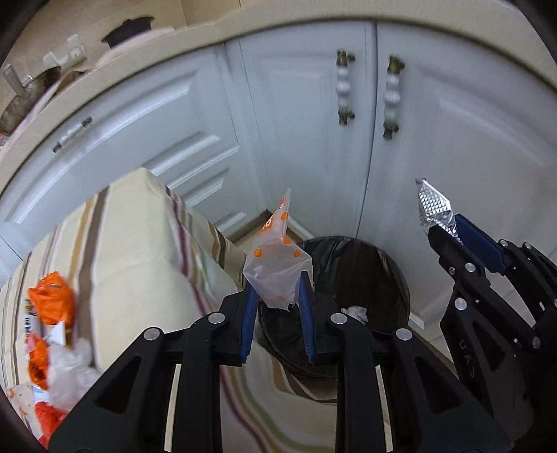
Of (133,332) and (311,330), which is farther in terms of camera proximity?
(133,332)

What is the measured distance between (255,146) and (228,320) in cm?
60.3

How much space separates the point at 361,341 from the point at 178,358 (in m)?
0.07

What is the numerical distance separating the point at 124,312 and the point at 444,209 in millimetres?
252

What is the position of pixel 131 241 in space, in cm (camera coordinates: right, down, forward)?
(-14.9, 1.6, 17.8)

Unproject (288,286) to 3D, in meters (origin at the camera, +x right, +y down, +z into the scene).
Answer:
(0.005, 0.034, 0.116)

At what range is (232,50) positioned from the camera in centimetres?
39.2

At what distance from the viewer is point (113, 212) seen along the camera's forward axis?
0.22m

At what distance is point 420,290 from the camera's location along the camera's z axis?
15.11 inches

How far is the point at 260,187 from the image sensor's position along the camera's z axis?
77.0cm

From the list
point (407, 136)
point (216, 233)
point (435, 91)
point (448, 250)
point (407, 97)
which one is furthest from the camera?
point (216, 233)

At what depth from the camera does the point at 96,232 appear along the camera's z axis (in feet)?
0.66

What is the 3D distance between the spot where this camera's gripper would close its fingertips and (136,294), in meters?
0.12

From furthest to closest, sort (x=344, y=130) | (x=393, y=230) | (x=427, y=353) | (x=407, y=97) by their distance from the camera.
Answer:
(x=393, y=230), (x=344, y=130), (x=407, y=97), (x=427, y=353)

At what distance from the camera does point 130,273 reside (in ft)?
0.50

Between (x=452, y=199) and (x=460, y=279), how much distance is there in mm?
230

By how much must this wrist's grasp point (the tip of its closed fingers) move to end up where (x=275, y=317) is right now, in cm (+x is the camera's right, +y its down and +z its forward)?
(-0.7, 13.3, 23.7)

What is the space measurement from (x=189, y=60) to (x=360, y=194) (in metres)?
0.50

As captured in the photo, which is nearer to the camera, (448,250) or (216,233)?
(448,250)

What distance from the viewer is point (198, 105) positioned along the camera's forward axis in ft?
1.51

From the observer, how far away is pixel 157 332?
0.212 ft

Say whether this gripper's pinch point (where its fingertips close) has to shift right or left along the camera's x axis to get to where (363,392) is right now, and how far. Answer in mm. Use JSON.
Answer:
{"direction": "right", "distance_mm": 24}

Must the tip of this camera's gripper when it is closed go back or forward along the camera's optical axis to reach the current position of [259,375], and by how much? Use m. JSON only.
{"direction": "forward", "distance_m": 0.069}

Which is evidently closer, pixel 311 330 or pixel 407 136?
pixel 311 330

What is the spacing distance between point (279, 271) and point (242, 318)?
4.0 centimetres

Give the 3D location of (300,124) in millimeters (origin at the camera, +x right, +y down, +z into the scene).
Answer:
(42, -205, 405)

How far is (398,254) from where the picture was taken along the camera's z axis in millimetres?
393
